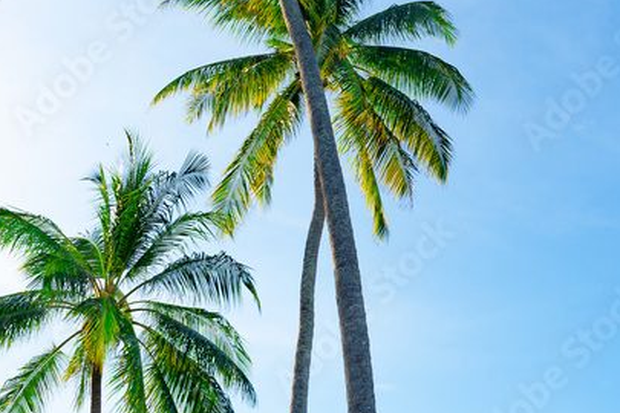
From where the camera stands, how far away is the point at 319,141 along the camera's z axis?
18.0 m

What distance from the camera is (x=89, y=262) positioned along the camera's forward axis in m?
25.8

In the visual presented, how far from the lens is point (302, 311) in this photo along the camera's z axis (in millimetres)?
23642

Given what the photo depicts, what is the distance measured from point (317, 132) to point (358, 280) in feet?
8.29

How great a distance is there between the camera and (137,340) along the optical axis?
81.1ft

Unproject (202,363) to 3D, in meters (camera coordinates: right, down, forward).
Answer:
(-2.23, 3.30, 25.32)

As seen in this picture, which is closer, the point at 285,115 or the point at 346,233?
the point at 346,233

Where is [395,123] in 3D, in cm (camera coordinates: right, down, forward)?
(180, -176, 2441)

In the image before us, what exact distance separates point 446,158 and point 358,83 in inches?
107

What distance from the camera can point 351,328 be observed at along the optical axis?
54.3 ft

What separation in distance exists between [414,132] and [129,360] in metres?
7.46

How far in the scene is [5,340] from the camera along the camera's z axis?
24.4 meters

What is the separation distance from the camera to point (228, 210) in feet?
82.1

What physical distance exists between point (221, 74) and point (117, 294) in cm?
526

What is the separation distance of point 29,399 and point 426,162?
940 centimetres

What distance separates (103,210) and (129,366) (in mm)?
3834

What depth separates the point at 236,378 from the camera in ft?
84.0

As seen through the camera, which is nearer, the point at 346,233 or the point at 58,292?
the point at 346,233

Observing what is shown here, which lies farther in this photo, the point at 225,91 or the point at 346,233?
the point at 225,91

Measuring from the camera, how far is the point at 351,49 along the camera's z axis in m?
24.6

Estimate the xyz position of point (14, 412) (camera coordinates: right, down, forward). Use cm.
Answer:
(-588, 409, 2455)
